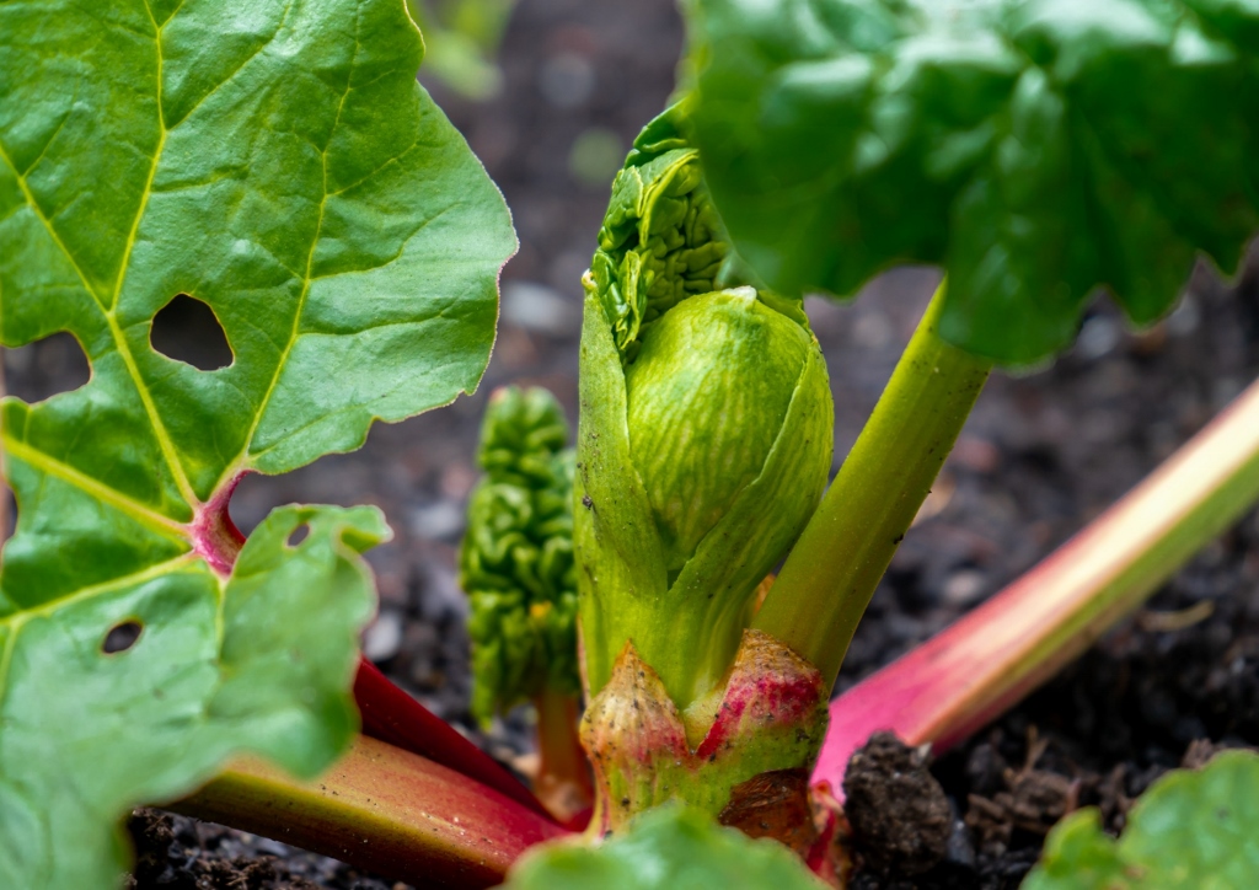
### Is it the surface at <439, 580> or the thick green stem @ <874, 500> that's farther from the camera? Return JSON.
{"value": "surface at <439, 580>"}

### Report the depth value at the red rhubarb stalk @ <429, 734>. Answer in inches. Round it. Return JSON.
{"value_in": 16}

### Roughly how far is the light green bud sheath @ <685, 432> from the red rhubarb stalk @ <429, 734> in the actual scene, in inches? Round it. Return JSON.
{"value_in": 4}

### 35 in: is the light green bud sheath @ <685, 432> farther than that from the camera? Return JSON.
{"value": false}

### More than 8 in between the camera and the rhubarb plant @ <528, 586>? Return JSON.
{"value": true}

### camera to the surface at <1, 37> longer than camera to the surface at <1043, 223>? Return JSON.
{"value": true}

